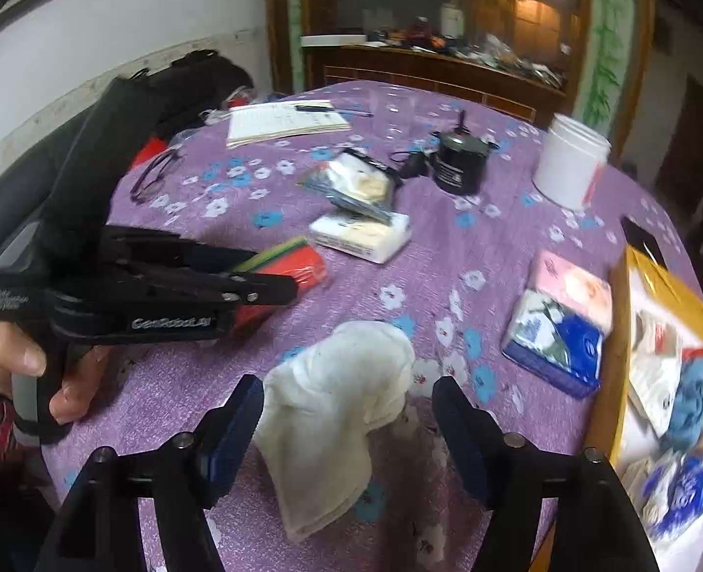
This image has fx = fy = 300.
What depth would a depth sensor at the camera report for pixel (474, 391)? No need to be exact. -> Approximately 160 mm.
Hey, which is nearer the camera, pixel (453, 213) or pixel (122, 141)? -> I'd say pixel (122, 141).
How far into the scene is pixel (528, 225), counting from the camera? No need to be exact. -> It's 269 mm away.
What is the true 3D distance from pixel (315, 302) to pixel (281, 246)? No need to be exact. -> approx 48 mm
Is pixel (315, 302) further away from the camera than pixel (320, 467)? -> Yep
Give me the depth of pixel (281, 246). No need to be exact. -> Depth: 211 mm.
